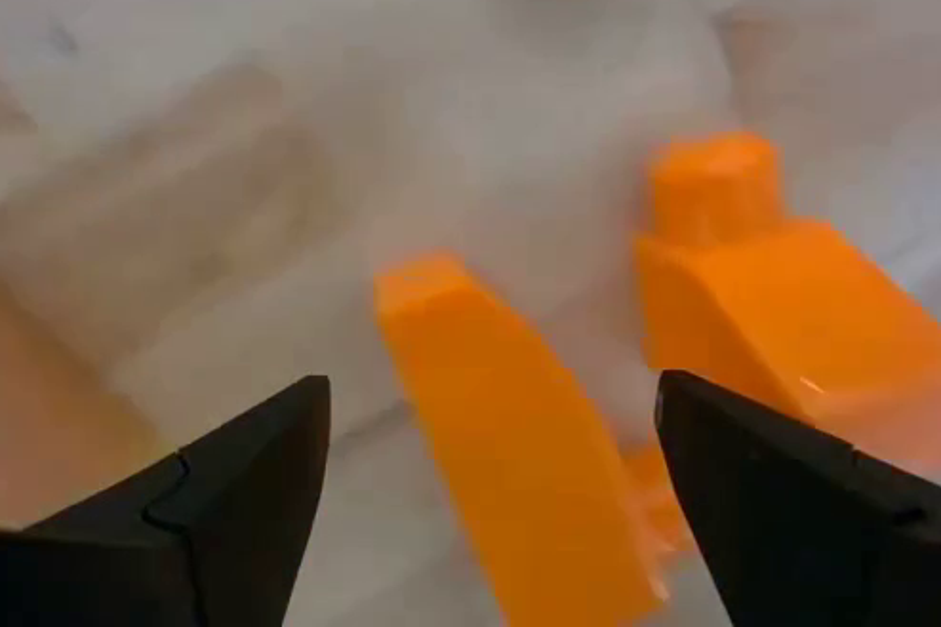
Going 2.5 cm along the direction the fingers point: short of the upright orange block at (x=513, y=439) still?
no

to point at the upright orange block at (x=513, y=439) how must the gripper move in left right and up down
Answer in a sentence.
The end effector points straight at the upright orange block at (x=513, y=439) after shifting 0.5 cm to the right and 1.6 cm down.

